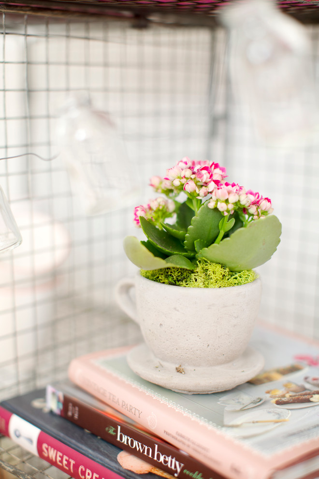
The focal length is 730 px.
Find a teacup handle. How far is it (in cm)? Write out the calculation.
Location: (126, 297)
Endpoints: (123, 278), (136, 322)
Apparent size = sqrt((136 - 123)^2 + (322 - 278)^2) = 46 px
Real size ≈ 4.1 cm
Depth = focal length * real size / apparent size = 730 * 4.1 / 46 = 65.1 cm
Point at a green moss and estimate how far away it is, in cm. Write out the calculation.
Location: (200, 276)
Endpoints: (141, 275), (256, 276)
Apparent size = sqrt((256 - 141)^2 + (276 - 275)^2) = 115 px
Real size ≈ 8.9 cm
Depth = focal length * real size / apparent size = 730 * 8.9 / 115 = 56.5 cm
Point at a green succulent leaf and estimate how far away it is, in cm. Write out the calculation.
Location: (247, 246)
Endpoints: (208, 260), (281, 229)
Apparent size = sqrt((281 - 208)^2 + (260 - 229)^2) = 79 px
Real size ≈ 5.8 cm
Depth = focal length * real size / apparent size = 730 * 5.8 / 79 = 53.6 cm
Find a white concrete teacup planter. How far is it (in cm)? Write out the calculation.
Location: (193, 334)
Endpoints: (120, 306), (262, 357)
Apparent size = sqrt((262 - 120)^2 + (357 - 306)^2) = 151 px
Real size ≈ 11.7 cm
Depth = focal length * real size / apparent size = 730 * 11.7 / 151 = 56.6 cm
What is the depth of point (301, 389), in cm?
58.5
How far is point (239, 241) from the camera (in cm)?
53.1
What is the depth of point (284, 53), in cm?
65.1
